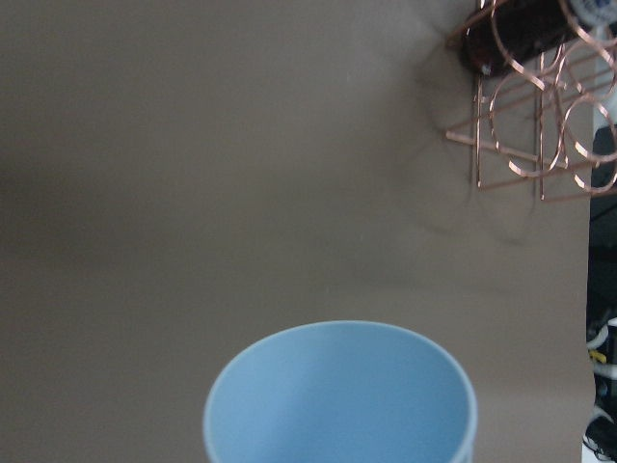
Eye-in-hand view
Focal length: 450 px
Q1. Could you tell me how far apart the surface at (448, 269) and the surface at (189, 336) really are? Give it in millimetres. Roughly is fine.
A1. About 234 millimetres apart.

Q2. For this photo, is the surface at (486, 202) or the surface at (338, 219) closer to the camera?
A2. That would be the surface at (338, 219).

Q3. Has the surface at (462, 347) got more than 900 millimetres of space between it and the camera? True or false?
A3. False

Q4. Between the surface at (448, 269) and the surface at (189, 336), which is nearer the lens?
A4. the surface at (189, 336)

